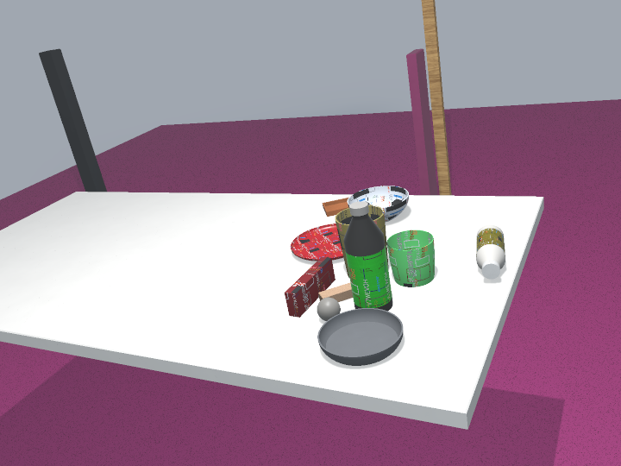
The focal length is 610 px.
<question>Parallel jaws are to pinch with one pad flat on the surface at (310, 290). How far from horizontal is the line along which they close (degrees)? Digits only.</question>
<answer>0</answer>
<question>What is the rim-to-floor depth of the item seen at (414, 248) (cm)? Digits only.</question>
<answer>7</answer>
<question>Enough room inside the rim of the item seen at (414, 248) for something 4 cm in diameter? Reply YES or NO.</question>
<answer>YES</answer>
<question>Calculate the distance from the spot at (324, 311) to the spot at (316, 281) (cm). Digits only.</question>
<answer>10</answer>
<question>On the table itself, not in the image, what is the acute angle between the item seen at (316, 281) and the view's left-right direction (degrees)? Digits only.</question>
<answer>60</answer>
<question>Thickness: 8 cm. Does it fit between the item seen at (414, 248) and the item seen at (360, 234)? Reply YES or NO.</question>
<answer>NO</answer>
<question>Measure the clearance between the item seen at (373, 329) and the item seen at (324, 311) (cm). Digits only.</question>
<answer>1</answer>
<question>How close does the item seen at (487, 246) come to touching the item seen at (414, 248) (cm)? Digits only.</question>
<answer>7</answer>
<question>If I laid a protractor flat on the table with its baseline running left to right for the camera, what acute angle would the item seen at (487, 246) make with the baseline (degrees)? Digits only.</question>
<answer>76</answer>
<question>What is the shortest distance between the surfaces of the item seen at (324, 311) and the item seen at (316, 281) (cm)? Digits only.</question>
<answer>4</answer>
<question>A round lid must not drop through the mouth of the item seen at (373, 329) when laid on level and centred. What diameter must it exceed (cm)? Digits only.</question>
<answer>13</answer>
